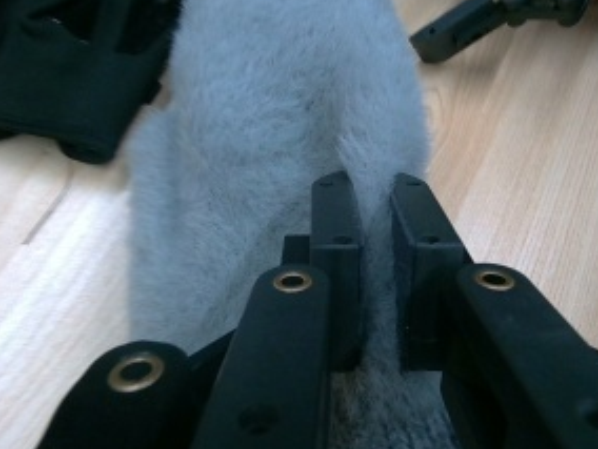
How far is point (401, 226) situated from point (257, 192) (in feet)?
0.21

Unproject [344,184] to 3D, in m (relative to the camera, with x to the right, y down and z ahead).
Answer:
(0.012, -0.010, 0.117)

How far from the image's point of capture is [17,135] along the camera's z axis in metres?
0.18

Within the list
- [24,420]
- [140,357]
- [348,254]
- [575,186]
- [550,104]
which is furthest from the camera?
[550,104]

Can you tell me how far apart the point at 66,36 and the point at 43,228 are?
0.08 m

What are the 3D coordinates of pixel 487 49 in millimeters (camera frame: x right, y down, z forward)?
(105, -97, 245)

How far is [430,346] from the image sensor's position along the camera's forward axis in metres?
0.09

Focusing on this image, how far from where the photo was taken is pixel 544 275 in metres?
0.19

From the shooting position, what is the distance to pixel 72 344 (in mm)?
155

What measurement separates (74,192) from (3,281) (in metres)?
0.04

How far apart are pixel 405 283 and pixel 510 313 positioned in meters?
0.02

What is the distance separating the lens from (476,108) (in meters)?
0.23

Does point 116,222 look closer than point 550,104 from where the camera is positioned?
Yes

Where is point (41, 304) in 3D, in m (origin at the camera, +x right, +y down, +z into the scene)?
(-0.085, 0.027, 0.159)

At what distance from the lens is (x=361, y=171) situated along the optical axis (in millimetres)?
120

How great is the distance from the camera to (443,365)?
0.09m

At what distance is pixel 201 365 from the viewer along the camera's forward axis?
6.8 cm

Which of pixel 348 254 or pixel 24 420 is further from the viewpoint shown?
pixel 24 420

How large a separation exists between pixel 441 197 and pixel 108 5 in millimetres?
169

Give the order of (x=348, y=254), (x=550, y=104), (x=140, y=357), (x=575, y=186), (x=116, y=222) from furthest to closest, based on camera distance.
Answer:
(x=550, y=104) → (x=575, y=186) → (x=116, y=222) → (x=348, y=254) → (x=140, y=357)

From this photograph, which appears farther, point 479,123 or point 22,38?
point 479,123

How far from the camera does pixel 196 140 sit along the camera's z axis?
0.512ft
